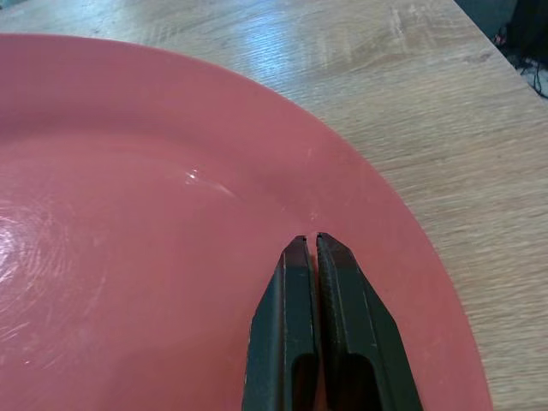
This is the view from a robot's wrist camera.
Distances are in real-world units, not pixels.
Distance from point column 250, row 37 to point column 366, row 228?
around 0.146m
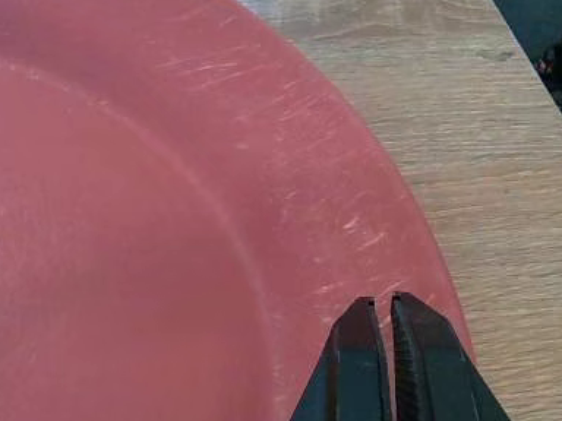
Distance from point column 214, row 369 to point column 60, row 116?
around 0.074m
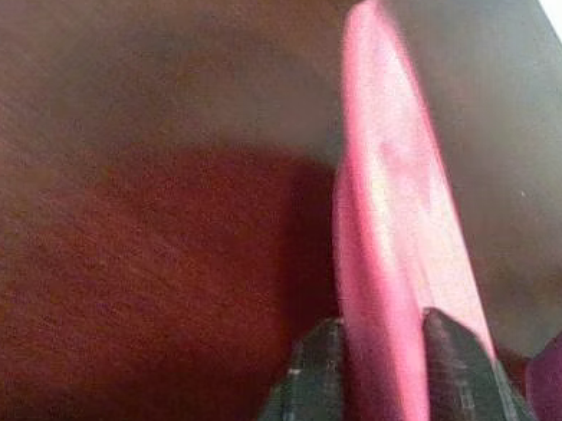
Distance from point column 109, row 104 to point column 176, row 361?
around 0.063m
